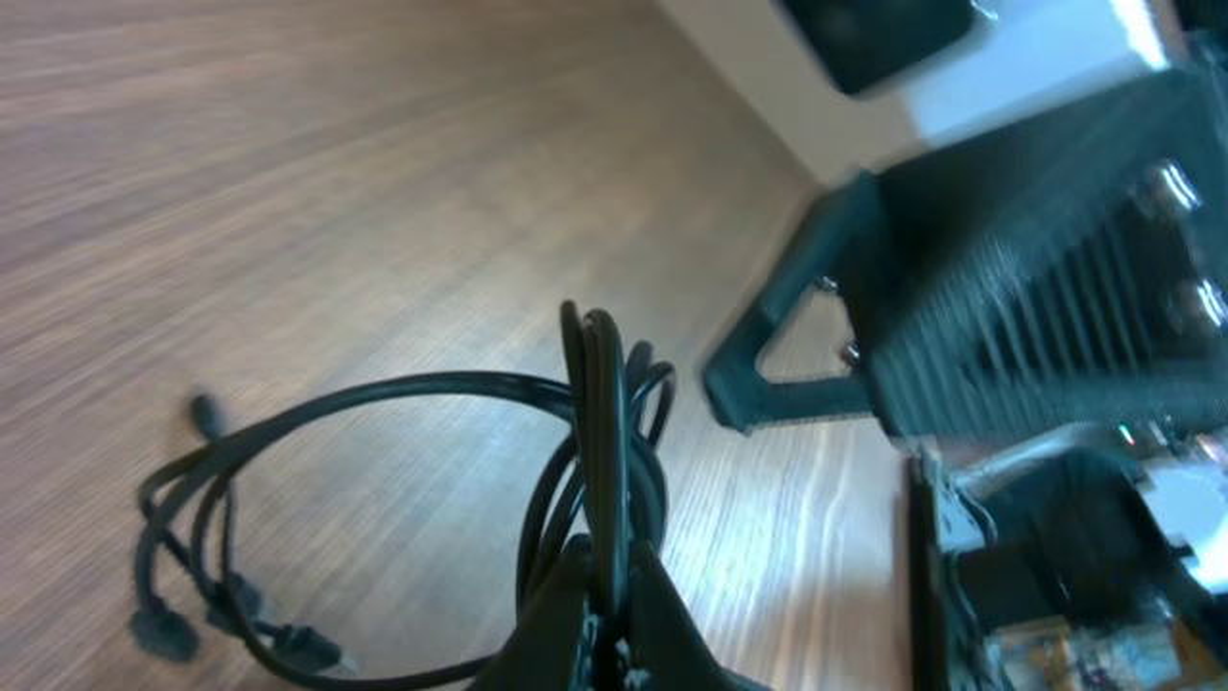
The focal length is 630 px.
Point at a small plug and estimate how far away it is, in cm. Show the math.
Position in the image: (160, 626)
Edges: (134, 612), (192, 654)
Apparent span = sqrt((192 - 134)**2 + (654 - 612)**2) = 72 px
Actual span ~ 2.1 cm
Distance from the camera = focal length * actual span / apparent span = 630 * 2.1 / 72 = 18.4 cm
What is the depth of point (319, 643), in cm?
21.5
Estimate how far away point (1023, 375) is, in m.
0.104
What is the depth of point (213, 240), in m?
0.265
